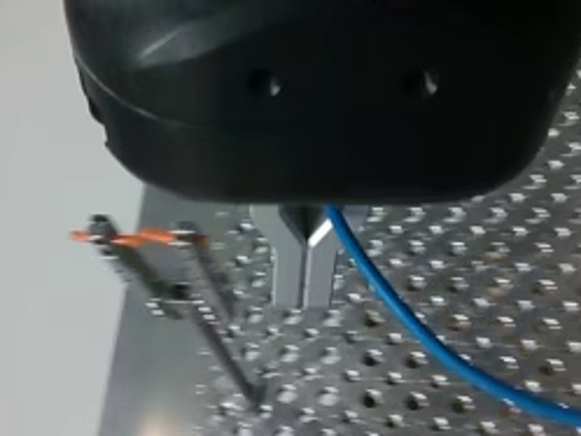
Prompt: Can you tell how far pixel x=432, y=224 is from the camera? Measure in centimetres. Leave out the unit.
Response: 37.3

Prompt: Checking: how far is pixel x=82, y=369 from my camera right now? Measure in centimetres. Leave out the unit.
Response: 39.2

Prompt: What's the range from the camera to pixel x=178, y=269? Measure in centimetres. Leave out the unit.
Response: 38.0

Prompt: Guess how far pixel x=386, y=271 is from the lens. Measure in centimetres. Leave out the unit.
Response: 36.3

